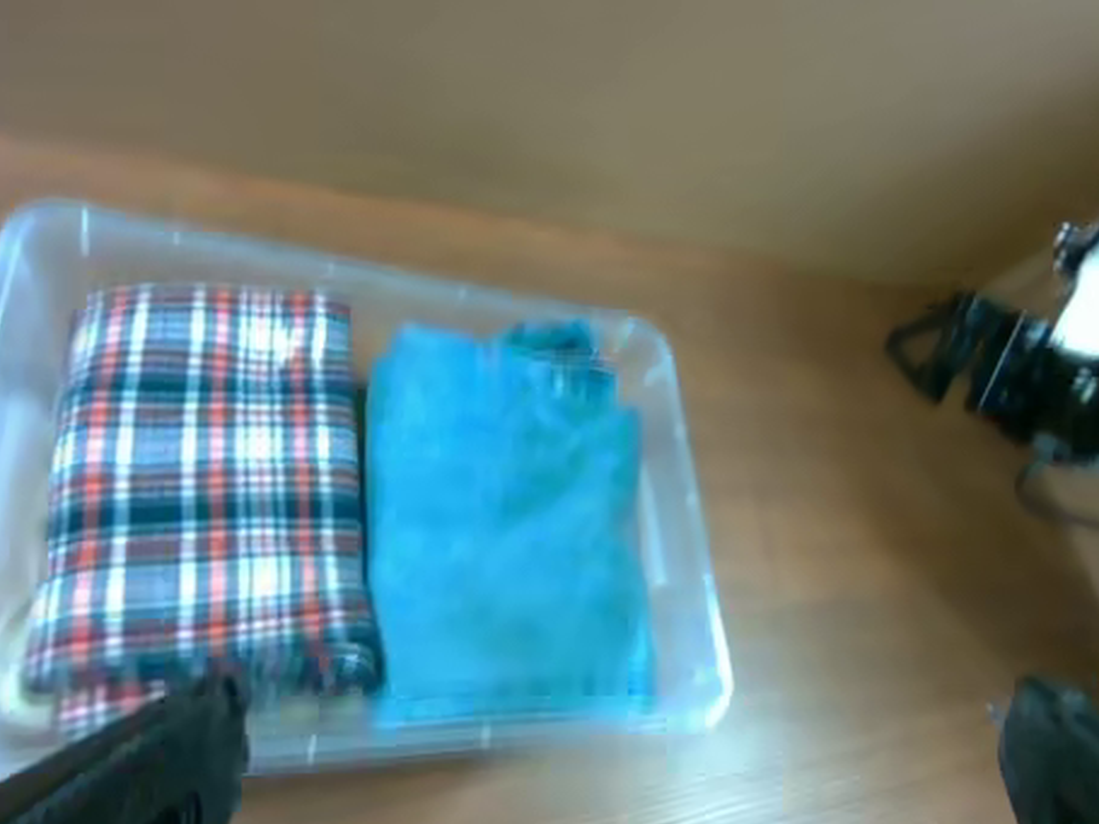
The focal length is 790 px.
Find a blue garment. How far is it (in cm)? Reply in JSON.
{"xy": [501, 455], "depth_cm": 46.9}
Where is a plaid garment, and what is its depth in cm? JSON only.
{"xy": [206, 540], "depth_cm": 37.4}
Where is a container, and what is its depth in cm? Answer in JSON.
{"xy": [73, 250], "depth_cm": 41.5}
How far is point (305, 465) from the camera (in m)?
0.421
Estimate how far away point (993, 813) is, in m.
0.688
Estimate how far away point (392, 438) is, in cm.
44.7
